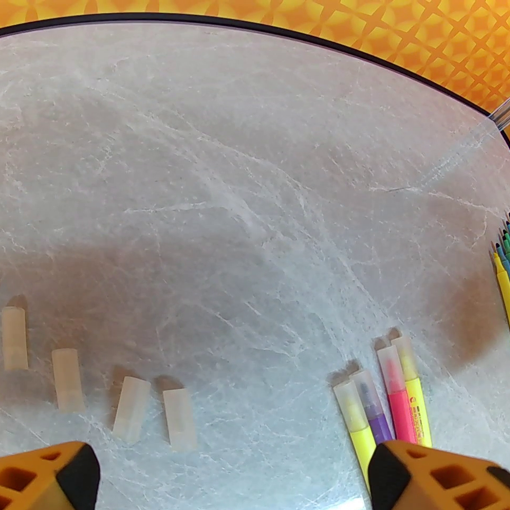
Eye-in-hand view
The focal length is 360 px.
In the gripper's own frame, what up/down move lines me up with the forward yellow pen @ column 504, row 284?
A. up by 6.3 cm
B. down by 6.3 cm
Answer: B
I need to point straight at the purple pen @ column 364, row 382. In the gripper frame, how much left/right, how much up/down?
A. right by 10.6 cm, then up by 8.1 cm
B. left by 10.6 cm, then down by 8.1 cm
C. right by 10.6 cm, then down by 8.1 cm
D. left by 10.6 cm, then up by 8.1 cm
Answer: C
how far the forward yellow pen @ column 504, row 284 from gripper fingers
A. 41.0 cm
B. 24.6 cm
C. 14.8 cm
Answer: A
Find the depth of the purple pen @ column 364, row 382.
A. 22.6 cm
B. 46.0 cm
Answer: A
